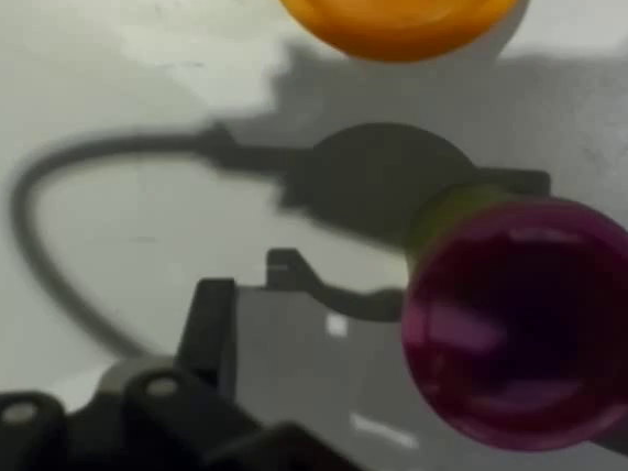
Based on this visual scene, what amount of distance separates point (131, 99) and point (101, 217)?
31 millimetres

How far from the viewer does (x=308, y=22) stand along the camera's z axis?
0.457 ft

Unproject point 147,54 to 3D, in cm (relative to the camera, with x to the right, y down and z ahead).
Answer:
(-4.0, -4.4, 19.4)

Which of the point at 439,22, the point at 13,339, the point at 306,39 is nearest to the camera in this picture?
the point at 439,22

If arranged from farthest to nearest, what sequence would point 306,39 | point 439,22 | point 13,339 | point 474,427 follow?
point 13,339
point 306,39
point 474,427
point 439,22

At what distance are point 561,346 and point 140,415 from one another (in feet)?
0.282

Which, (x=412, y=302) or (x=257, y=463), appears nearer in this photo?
(x=257, y=463)

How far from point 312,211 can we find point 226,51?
0.149ft

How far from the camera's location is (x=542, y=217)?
152 millimetres

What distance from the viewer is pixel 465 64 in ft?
0.639

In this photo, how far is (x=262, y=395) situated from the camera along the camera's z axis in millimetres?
218

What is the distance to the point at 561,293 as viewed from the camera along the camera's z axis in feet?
0.509

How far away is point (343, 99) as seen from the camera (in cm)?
19.7

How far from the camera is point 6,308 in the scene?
211 millimetres

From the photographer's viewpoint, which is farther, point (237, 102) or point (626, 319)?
point (237, 102)

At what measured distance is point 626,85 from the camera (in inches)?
7.73

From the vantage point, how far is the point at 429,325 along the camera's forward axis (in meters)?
0.158

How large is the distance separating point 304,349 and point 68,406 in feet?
0.215

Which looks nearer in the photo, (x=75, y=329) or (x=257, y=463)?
(x=257, y=463)

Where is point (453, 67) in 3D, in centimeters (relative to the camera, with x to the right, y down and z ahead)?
(3.4, -4.1, 19.5)

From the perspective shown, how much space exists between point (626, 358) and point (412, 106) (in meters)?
0.077

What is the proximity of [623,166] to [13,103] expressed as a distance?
15.2cm

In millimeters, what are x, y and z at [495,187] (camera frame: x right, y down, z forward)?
(43, -12, 192)
